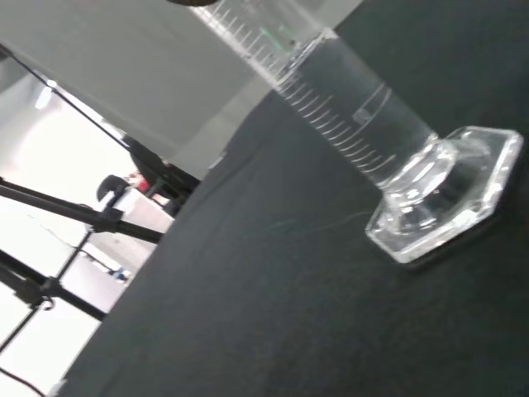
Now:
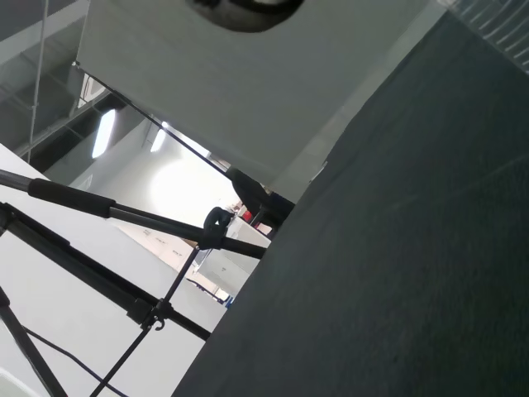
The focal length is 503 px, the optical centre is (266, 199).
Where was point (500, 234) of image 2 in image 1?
[342, 277]
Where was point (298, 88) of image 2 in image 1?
[201, 65]
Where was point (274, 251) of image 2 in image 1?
[169, 243]
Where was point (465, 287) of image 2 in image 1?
[315, 316]
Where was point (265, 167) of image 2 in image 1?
[164, 141]
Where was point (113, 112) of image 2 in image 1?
out of view
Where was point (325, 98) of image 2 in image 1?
[227, 79]
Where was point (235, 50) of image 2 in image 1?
[137, 19]
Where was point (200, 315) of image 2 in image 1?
[88, 288]
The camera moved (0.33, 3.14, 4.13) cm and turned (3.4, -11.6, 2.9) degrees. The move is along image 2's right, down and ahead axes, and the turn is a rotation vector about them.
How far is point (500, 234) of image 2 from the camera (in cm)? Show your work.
Match in image 1: (342, 277)
Lens distortion: small
With the camera's turn undone = (342, 277) rotated by (-3.4, 11.6, -2.9) degrees = (458, 306)
Disparity in y = 306 − 234 = 72 px
Pixels from centre = 306 − 199 = 107 px
Depth = (focal length × move down − pixels from centre × move ahead) ÷ disparity = (503 × 3.14 − 107 × 4.13) ÷ 72 = (1579.42 − 441.91) ÷ 72 = 1137.51 ÷ 72 = 15.8 cm
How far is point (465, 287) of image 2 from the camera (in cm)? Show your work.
Match in image 1: (315, 316)
Lens distortion: small
With the camera's turn undone = (315, 316) rotated by (-3.4, 11.6, -2.9) degrees = (430, 348)
Disparity in y = 348 − 287 = 61 px
Pixels from centre = 348 − 199 = 149 px
Depth = (focal length × move down − pixels from centre × move ahead) ÷ disparity = (503 × 3.14 − 149 × 4.13) ÷ 61 = (1579.42 − 615.37) ÷ 61 = 964.05 ÷ 61 = 15.8 cm
